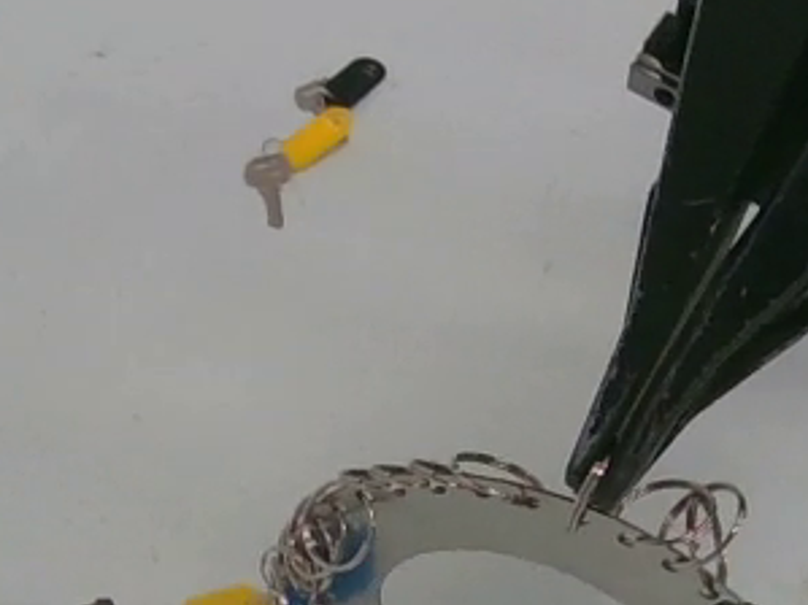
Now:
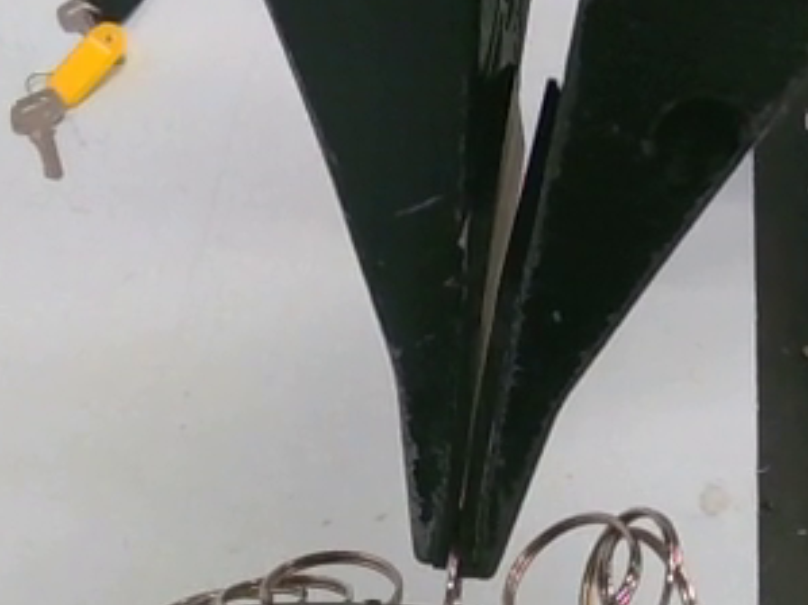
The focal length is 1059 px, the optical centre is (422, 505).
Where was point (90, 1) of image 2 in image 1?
[326, 86]
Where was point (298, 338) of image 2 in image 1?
[468, 392]
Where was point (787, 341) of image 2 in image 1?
out of view
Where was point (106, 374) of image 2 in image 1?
[299, 394]
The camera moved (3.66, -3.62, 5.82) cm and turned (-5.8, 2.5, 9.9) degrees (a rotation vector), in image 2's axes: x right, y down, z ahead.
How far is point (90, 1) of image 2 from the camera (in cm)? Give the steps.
In image 1: (326, 86)
Lens distortion: small
Corrected for the turn = (326, 86) rotated by (5.8, -2.5, -9.9) degrees = (190, -18)
Disparity in x = 190 - 90 = 100 px
Pixels from centre = 190 - 422 = -232 px
Depth = (focal length * move right - pixels from centre * move ahead) / disparity = (1059 * 3.66 - (-232) * 5.82) / 100 = (3875.94 - (-1350.24)) / 100 = 5226.18 / 100 = 52.3 cm
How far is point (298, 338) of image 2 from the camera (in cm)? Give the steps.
In image 1: (468, 392)
Lens distortion: small
Corrected for the turn = (468, 392) rotated by (5.8, -2.5, -9.9) degrees = (393, 280)
Disparity in x = 393 - 298 = 95 px
Pixels from centre = 393 - 422 = -29 px
Depth = (focal length * move right - pixels from centre * move ahead) / disparity = (1059 * 3.66 - (-29) * 5.82) / 95 = (3875.94 - (-168.78)) / 95 = 4044.72 / 95 = 42.6 cm
